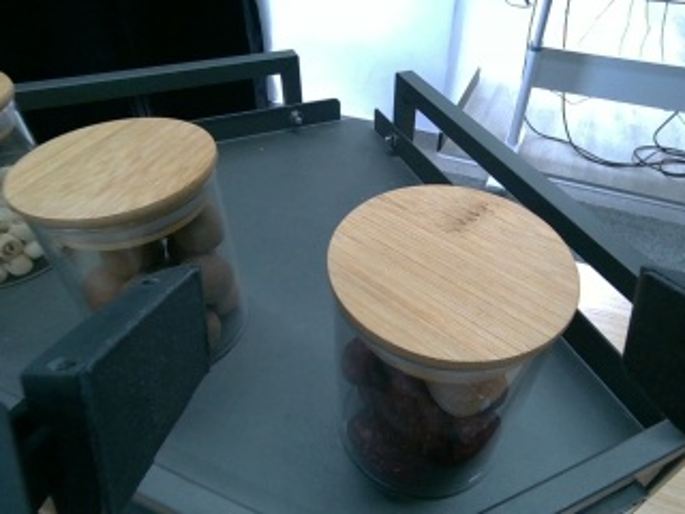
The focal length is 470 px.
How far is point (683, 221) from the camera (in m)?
1.567
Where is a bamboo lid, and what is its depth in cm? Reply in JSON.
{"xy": [112, 176], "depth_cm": 14.2}
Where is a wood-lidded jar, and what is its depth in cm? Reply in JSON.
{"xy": [452, 266], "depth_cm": 11.7}
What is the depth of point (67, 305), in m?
0.212
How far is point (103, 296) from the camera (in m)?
0.154
